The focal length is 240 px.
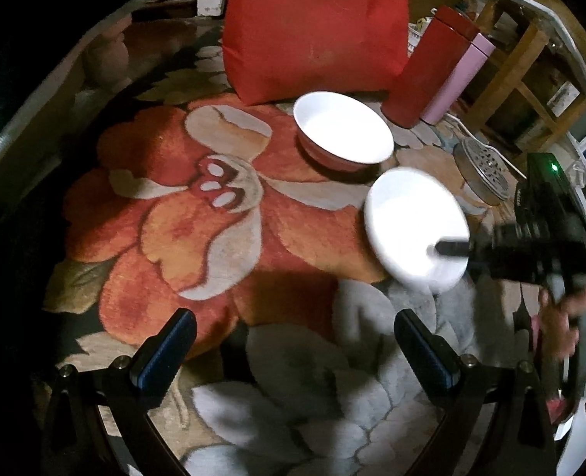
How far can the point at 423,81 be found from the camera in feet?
0.824

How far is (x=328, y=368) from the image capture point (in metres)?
0.172

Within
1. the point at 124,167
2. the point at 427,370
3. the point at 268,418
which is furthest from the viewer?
the point at 124,167

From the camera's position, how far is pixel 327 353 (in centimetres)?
17.7

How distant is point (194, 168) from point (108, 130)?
0.156 m

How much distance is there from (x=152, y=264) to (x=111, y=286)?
0.148 feet

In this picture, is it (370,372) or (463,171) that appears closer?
(370,372)

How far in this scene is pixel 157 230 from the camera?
18.8 cm

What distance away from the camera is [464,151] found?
307 millimetres

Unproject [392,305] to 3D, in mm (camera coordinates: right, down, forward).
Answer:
(93, 63, 205)

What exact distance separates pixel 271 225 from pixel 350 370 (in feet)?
0.476

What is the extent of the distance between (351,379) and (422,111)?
38.6 centimetres

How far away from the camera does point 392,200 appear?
8.73 inches

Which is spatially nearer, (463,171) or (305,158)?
(305,158)

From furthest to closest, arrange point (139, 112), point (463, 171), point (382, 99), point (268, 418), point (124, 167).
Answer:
point (382, 99) → point (463, 171) → point (139, 112) → point (124, 167) → point (268, 418)

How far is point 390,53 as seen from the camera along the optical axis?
240 millimetres

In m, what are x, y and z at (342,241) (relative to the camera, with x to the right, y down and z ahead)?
(0.046, 0.003, 0.221)

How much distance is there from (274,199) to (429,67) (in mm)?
289

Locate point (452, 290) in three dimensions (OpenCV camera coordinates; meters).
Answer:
(0.183, 0.060, 0.226)

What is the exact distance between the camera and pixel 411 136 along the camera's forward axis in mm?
329

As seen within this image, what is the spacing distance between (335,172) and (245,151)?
101 millimetres

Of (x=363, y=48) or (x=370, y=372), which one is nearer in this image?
(x=370, y=372)

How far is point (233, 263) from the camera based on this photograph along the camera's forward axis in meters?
0.192
